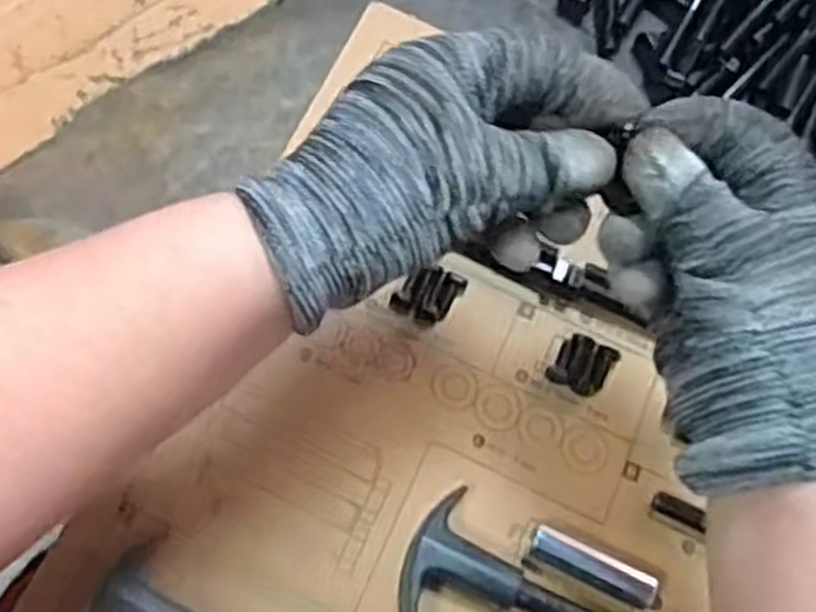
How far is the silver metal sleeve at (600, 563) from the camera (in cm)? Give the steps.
Edges: (527, 540), (660, 600)
Physical size: about 5.7 cm
Size in pixels = sqrt((660 - 527)^2 + (600 - 540)^2) = 146 px
Focal length: about 960 px
Depth = focal length * physical size / size in pixels = 960 * 5.7 / 146 = 37.5 cm
